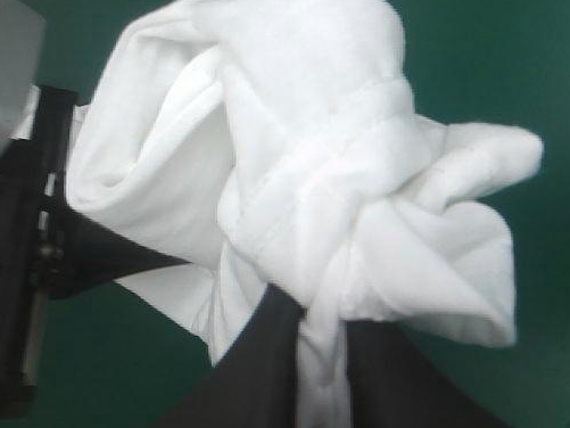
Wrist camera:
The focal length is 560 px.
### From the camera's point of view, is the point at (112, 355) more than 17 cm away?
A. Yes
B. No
A.

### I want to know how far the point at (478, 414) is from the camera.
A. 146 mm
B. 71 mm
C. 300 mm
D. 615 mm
B.

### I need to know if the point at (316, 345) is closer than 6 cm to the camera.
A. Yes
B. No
B.

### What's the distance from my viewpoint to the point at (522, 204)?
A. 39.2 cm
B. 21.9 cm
B.

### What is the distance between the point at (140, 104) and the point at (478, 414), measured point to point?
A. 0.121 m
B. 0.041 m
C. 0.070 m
A.

